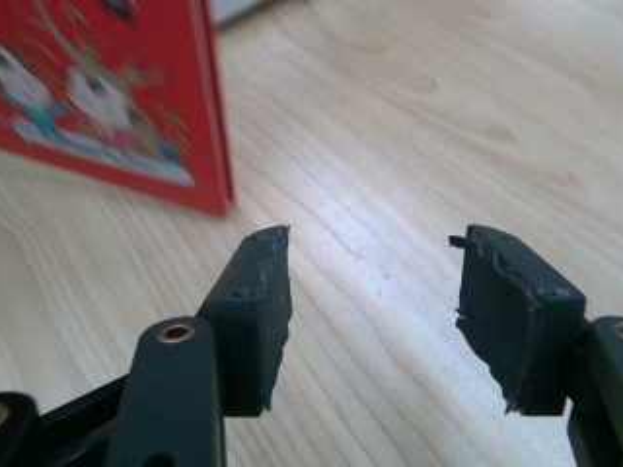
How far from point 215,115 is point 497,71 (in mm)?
151

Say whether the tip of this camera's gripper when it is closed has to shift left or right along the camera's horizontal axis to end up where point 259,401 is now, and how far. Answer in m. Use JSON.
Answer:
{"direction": "left", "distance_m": 0.025}

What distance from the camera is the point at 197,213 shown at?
0.207 metres

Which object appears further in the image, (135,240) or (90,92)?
(135,240)

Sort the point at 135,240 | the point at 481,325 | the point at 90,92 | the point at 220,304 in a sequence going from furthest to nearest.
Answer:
the point at 135,240 > the point at 90,92 > the point at 481,325 > the point at 220,304

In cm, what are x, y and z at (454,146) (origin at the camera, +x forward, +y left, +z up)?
(19.9, -6.9, 4.2)

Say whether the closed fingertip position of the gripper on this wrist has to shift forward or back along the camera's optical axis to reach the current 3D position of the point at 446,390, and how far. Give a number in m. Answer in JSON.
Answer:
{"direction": "forward", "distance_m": 0.039}

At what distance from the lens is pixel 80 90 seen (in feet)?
0.604

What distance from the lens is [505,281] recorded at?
7.3cm

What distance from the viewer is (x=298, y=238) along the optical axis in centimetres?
19.1

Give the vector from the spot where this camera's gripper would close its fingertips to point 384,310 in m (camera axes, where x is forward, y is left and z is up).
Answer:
(0.057, -0.012, -0.024)

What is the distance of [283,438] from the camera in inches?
6.01

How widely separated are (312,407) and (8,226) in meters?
0.180

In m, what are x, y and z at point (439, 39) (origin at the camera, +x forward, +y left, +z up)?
(0.236, -0.073, 0.111)

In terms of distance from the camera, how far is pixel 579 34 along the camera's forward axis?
221 mm

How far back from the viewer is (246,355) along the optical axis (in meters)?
0.064

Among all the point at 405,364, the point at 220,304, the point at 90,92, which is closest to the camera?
the point at 220,304

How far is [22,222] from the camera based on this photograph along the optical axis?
223 mm

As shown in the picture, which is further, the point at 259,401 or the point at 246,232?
the point at 246,232

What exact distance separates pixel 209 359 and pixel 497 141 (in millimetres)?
184

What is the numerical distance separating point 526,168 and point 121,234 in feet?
0.632

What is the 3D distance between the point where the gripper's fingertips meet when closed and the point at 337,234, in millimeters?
77

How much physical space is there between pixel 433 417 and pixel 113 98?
0.577ft

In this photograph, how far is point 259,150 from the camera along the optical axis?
219 millimetres

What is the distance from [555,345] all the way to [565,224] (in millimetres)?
127

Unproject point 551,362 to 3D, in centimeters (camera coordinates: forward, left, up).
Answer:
(6.7, -4.0, -2.1)
